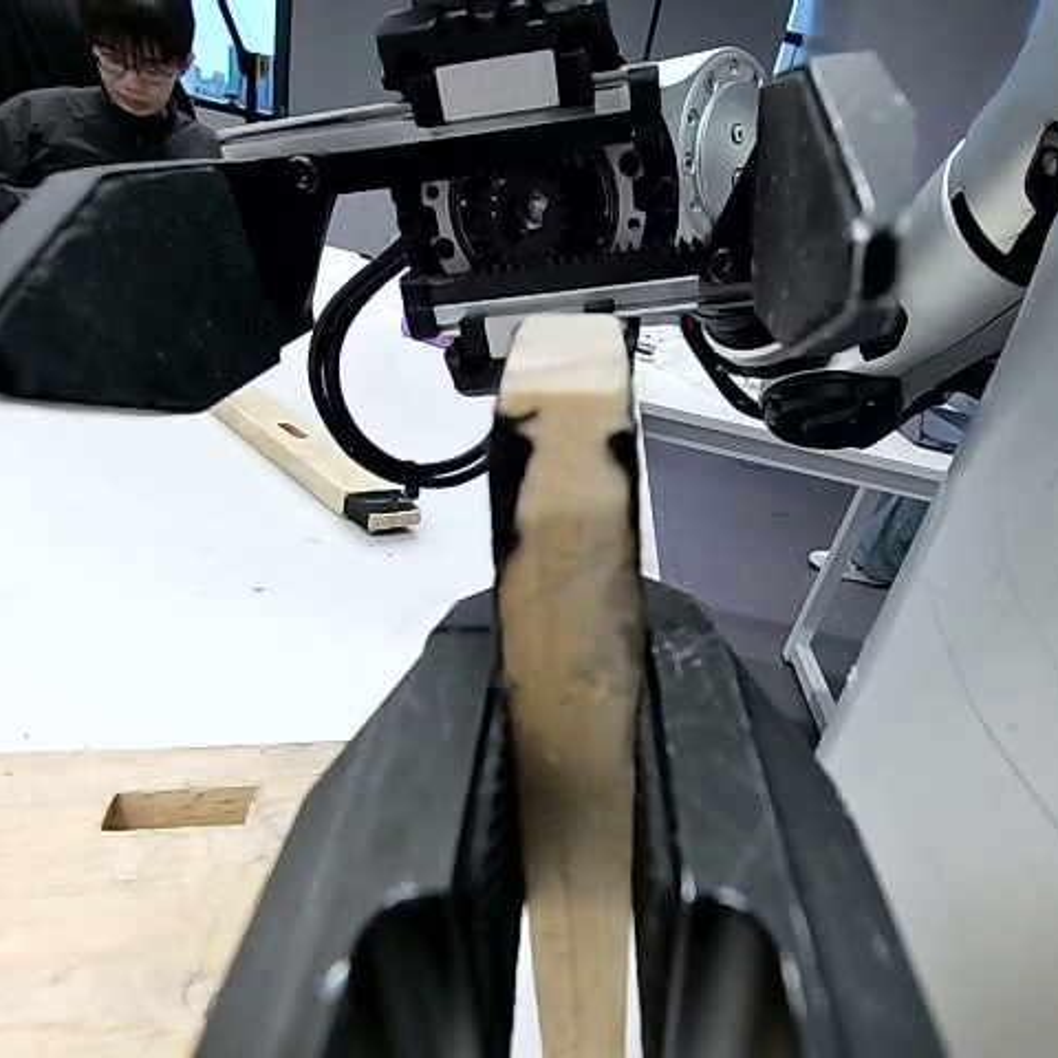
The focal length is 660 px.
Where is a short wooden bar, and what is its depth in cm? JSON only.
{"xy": [569, 660], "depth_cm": 6.6}
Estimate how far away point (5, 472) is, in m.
0.366
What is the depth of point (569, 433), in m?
0.069
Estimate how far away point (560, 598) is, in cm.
6.8
